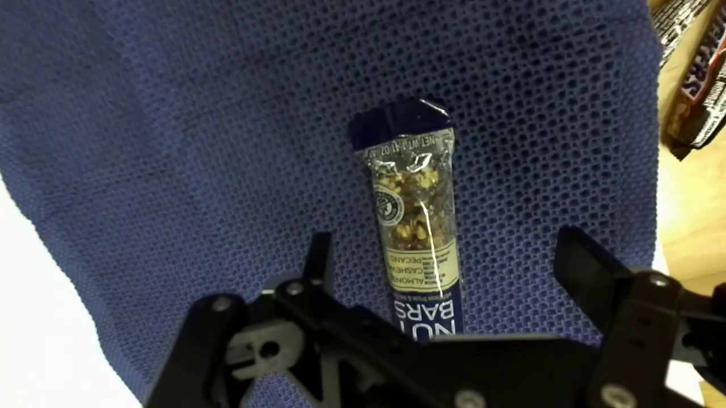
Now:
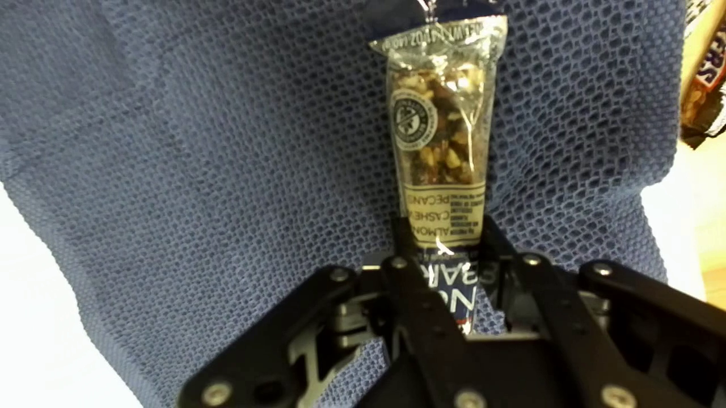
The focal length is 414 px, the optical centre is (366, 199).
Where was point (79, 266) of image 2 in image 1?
[100, 298]
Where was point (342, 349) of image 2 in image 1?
on the gripper
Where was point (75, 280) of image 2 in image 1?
[95, 310]
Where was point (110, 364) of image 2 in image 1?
[124, 385]
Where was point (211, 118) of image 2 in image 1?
[227, 184]
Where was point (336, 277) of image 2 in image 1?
on the gripper
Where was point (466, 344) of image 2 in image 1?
on the gripper
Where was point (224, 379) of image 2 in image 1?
on the gripper
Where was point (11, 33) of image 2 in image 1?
[51, 101]
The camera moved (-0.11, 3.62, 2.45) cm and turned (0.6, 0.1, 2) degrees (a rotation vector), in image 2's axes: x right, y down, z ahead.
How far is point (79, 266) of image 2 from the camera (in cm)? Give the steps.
Match in image 1: (100, 298)
Lens distortion: small
Corrected for the turn = (100, 298) rotated by (-0.6, -0.1, -2) degrees = (102, 312)
Parallax in y = 312 - 266 = 46 px
Pixels from centre = 312 - 199 = 113 px
Depth = (focal length * move down - pixels from centre * move ahead) / parallax = (414 * 3.62 - 113 * 2.45) / 46 = (1498.68 - 276.85) / 46 = 1221.83 / 46 = 26.6 cm
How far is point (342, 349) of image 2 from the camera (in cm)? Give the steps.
Match in image 1: it moves with the camera, so can't triangulate
Depth by eye: about 11.9 cm
